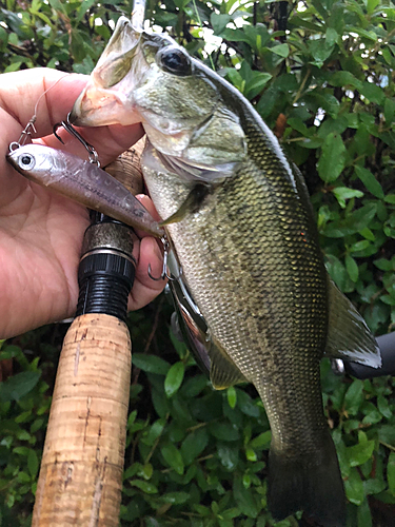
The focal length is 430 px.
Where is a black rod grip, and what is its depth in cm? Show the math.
Position in the image: (105, 269)
Edge pixels: (102, 313), (110, 218)
Apparent size = √((110 − 102)² + (313 − 218)²) = 95 px
Physical size ≈ 4.0 cm
Distance = focal length × physical size / apparent size = 430 × 4.0 / 95 = 18.1 cm
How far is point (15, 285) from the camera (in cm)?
18.9
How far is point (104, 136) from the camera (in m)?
0.199
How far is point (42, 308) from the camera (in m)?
0.202
